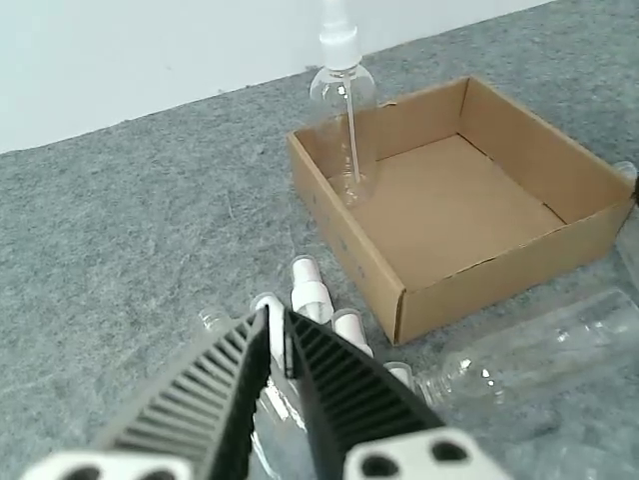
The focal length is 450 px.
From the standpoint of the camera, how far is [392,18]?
564 mm

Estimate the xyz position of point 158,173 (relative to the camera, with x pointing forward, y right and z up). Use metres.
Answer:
(0.431, -0.153, 0.067)

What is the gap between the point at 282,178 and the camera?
15.89 inches

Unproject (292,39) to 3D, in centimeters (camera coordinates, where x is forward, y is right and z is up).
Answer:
(54.4, -3.2, 24.5)

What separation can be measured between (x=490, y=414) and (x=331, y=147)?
0.211 metres

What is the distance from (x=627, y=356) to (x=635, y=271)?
0.063 metres

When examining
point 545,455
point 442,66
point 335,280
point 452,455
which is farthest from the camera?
point 442,66

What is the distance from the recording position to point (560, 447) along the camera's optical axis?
0.219 meters

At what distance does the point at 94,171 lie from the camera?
0.445m

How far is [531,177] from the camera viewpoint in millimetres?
344

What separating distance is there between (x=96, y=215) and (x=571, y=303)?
370mm

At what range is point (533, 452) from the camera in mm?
219

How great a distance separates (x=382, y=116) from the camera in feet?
1.223

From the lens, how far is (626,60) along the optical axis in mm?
475

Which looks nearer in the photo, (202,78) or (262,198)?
(262,198)

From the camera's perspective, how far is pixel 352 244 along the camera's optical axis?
27.5 cm

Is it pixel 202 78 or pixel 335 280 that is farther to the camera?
pixel 202 78

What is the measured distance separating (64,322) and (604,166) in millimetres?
367

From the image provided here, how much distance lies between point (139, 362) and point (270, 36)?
41.0 cm

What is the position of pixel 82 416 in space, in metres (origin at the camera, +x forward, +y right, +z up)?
(0.261, -0.137, -0.100)

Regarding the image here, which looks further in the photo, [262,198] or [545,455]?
[262,198]

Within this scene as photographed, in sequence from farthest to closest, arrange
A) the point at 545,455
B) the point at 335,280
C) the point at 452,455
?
the point at 335,280 > the point at 545,455 > the point at 452,455

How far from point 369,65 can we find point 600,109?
24.9 centimetres
